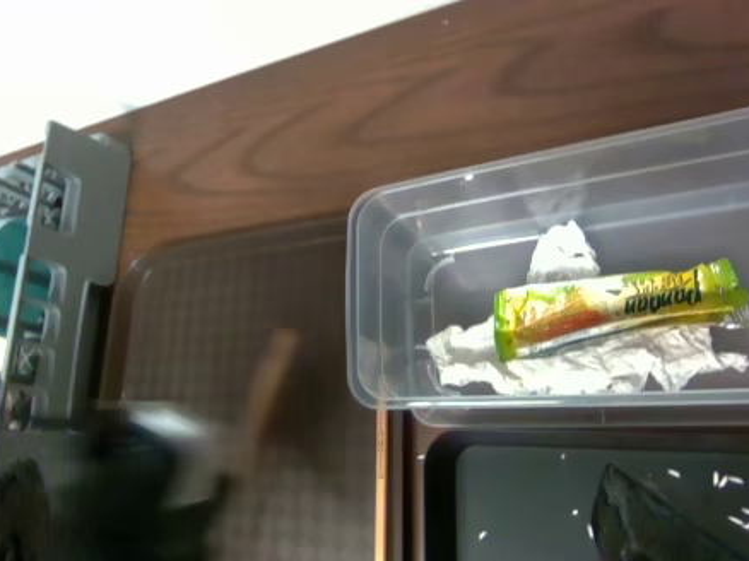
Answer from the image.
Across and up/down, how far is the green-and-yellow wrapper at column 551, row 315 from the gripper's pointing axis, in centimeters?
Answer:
Right 14.1 centimeters; down 7.2 centimeters
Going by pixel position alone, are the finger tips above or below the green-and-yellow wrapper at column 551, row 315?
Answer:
Below
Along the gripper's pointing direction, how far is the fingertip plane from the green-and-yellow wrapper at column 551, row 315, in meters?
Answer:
0.229 meters
